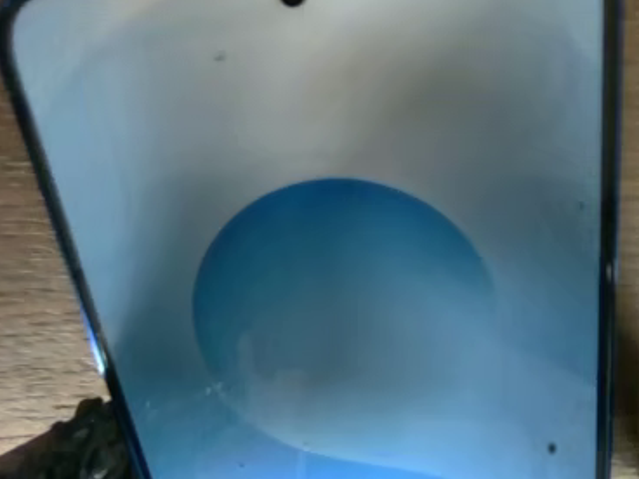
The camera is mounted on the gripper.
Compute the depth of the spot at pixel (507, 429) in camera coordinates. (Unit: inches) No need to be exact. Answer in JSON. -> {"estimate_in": 3}
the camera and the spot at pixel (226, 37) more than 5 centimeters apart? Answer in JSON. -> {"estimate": true}
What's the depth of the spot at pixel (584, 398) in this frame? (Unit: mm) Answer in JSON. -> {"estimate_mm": 79}
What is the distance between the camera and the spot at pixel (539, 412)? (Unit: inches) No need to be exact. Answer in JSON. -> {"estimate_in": 3}
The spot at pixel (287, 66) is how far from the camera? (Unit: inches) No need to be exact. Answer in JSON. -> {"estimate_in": 3}
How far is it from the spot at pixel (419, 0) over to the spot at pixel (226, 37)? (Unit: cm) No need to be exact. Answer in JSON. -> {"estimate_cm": 2}
